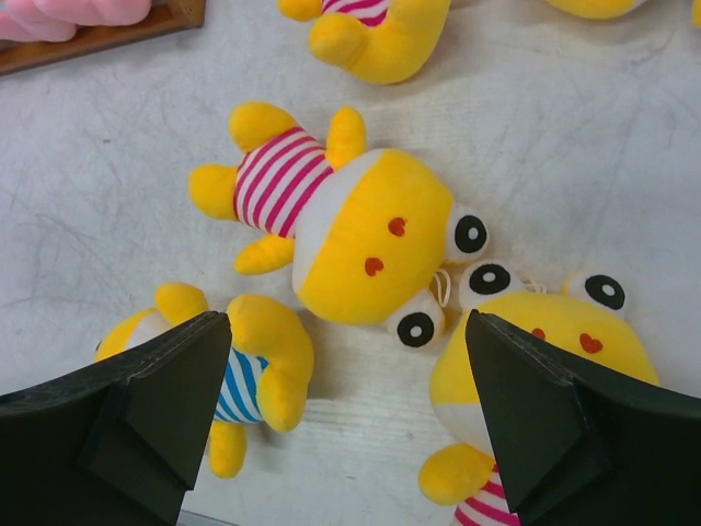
To tow the yellow toy located at (271, 358) over to the pink plush located at (81, 16), which way should the robot drag it, right or left?

left

If I tell a helper to swap the yellow toy located at (271, 358) with the pink plush located at (81, 16), in which direction would they carry the pink plush located at (81, 16) across the image, right or left?

right

